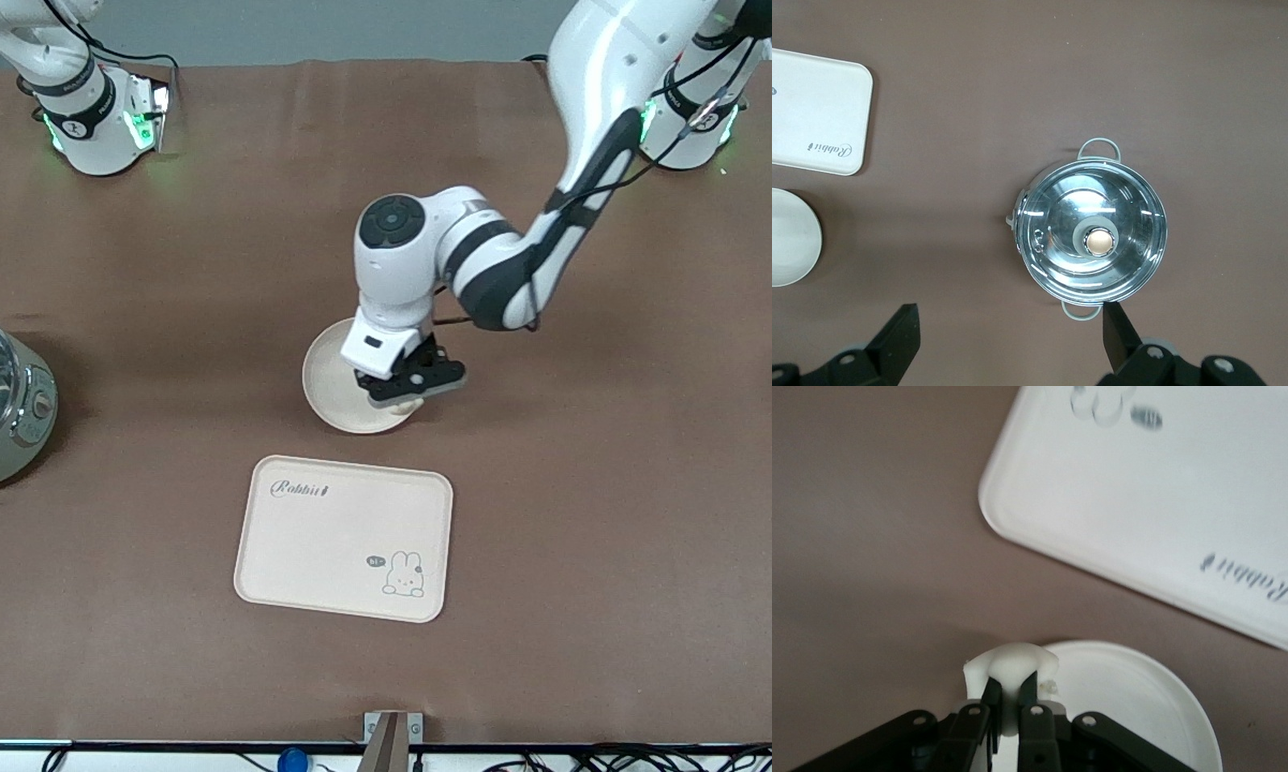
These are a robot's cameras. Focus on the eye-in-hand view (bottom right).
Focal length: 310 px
Operator: Which is closer to the camera if you compare the tray near (1128,507) and the bun near (1010,667)? Answer in a sentence.
Robot: The bun is nearer the lens.
Operator: Give the depth of the surface at (1008,520) relative to the camera. Tell me briefly.
Robot: Around 24.6 cm.
Operator: What's the camera depth reading for the surface at (1178,687)? Tell me briefly.
Robot: Looks like 22.3 cm.
Operator: the depth at the surface at (801,699)? Answer in a sentence.
Robot: That's 24.2 cm.
Operator: Give the depth of the surface at (851,525) relative to the camera. Answer in a sentence.
Robot: The surface at (851,525) sits about 24.9 cm away.
Operator: How far away does the surface at (1127,567) sit from the point where this was shot? Tell me briefly.
Robot: 24.7 cm from the camera.
